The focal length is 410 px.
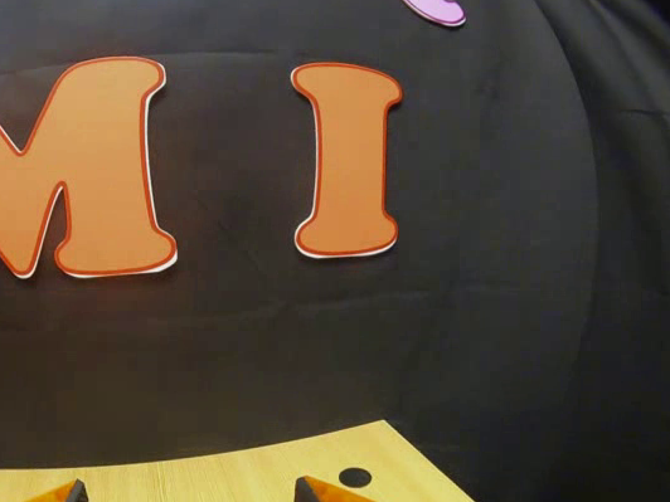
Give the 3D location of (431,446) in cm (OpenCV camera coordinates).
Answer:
(23.7, 43.5, 75.4)

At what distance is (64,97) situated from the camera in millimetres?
375

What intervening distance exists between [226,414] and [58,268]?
35.4cm

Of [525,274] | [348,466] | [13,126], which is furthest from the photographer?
[525,274]

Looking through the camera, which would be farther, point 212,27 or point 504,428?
point 504,428

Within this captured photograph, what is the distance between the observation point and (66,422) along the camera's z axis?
0.45 metres

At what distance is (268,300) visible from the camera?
1.775ft

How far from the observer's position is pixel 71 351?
0.43 m

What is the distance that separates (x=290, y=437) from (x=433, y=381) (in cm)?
29.2

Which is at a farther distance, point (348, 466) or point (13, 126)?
point (348, 466)

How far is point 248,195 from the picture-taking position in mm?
500

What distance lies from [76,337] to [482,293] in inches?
26.55

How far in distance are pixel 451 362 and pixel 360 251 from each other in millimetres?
330

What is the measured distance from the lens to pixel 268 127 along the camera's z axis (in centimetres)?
49.8

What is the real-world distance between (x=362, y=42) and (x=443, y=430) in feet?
2.62

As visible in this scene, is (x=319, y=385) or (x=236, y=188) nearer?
(x=236, y=188)

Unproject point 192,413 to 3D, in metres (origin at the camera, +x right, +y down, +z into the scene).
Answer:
(-0.202, 0.276, 0.532)

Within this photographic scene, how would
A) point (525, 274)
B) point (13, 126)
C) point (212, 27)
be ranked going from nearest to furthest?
point (13, 126) → point (212, 27) → point (525, 274)

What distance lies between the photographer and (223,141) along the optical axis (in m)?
0.47

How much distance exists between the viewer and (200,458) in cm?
55.5

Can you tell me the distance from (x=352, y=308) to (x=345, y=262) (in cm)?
8.2

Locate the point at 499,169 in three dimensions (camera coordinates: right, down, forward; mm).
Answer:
(311, -171, 687)

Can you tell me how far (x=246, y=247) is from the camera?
20.11 inches
